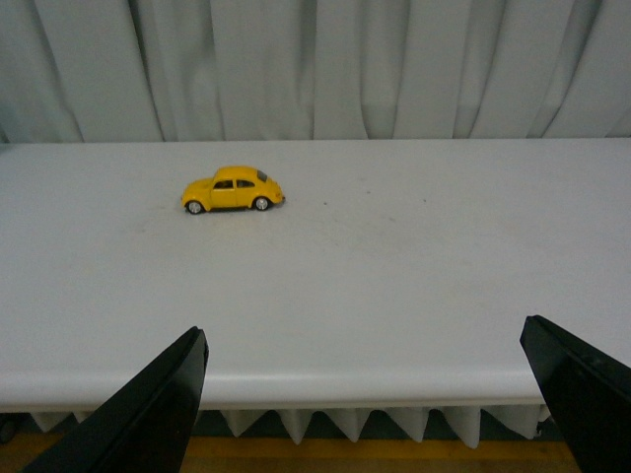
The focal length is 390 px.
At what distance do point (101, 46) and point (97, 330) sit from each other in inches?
18.29

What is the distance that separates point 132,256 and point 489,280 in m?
0.38

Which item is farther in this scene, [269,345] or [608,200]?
[608,200]

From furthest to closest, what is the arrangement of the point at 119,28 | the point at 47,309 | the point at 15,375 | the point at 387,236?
the point at 119,28
the point at 387,236
the point at 47,309
the point at 15,375

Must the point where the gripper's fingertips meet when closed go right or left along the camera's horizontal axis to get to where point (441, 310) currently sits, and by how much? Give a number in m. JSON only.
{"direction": "right", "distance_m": 0.105}

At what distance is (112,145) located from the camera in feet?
2.30

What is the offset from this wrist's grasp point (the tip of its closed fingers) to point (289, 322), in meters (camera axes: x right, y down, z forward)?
(-0.031, 0.049, 0.243)

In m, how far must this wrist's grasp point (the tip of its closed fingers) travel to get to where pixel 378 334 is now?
0.24

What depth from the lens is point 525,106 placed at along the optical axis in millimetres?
646

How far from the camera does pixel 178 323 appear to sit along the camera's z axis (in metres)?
0.34

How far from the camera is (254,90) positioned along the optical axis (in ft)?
2.05

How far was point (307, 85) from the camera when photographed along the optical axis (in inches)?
24.56

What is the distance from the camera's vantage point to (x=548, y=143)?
69.2cm

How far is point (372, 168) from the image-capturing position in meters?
0.61

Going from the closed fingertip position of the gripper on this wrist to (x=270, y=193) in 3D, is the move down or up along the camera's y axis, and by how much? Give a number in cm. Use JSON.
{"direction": "up", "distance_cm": 8.0}

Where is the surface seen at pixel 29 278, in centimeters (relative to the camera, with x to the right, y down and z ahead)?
(-29.4, 3.8, 39.8)

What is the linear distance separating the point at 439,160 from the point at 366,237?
27.3 centimetres

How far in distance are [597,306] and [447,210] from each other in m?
0.20

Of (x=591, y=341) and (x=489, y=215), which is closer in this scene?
(x=591, y=341)

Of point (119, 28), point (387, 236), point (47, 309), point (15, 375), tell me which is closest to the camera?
point (15, 375)

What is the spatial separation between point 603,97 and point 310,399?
2.251 ft

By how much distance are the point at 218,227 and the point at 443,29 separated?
431 millimetres

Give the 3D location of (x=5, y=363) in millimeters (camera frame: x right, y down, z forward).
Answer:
(-246, 97, 308)

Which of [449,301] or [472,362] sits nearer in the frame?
[472,362]

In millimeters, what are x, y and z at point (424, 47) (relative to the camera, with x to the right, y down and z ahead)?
(162, -289, 582)

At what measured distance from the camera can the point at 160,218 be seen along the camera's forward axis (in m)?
0.48

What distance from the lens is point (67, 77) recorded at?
24.10 inches
